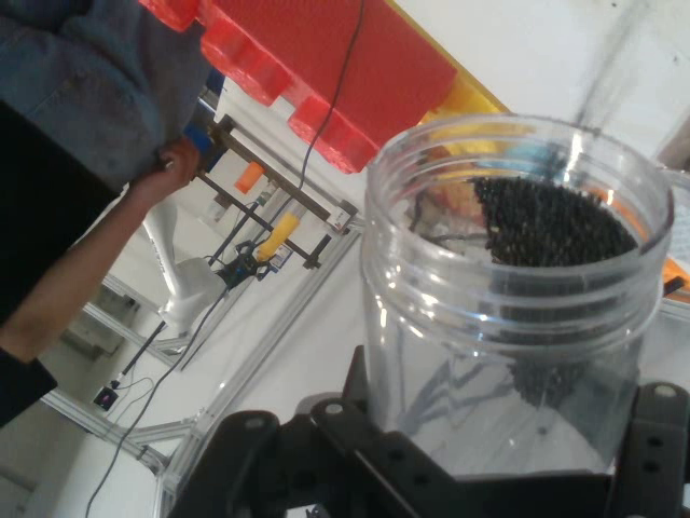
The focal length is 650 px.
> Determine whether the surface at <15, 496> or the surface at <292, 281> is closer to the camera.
The surface at <292, 281>
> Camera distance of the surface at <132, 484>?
About 3.0 metres
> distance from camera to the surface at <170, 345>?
About 3.5 metres
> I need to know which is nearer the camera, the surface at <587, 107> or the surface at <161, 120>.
The surface at <587, 107>
